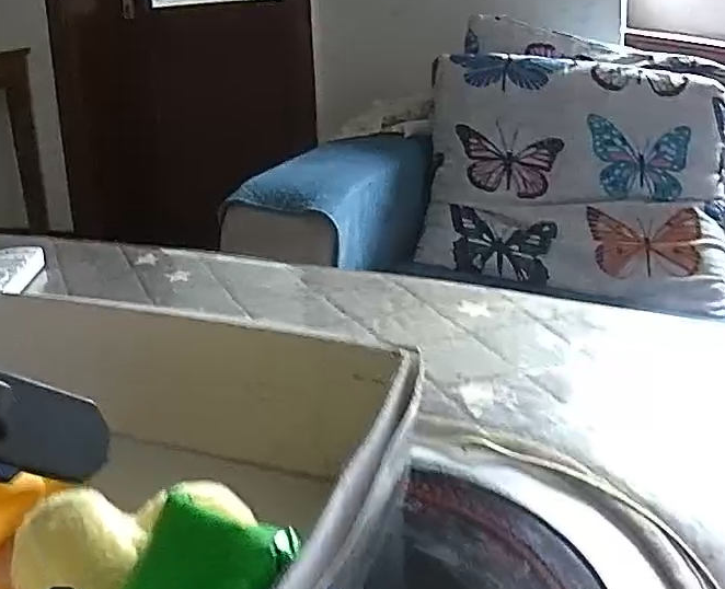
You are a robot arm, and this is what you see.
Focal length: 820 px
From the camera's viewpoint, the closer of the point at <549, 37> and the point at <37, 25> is the point at <549, 37>.
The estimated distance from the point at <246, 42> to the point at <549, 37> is 0.98 m.
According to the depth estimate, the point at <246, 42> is 2.28 m from the camera.
